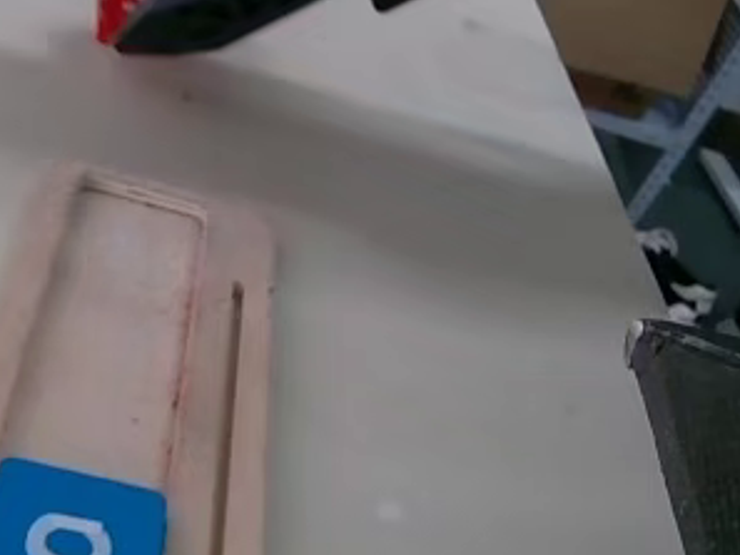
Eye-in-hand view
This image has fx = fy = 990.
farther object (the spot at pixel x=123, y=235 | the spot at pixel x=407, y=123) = spot at pixel x=407, y=123
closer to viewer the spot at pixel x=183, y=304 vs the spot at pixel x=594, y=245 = spot at pixel x=183, y=304
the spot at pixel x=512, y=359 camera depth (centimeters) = 27
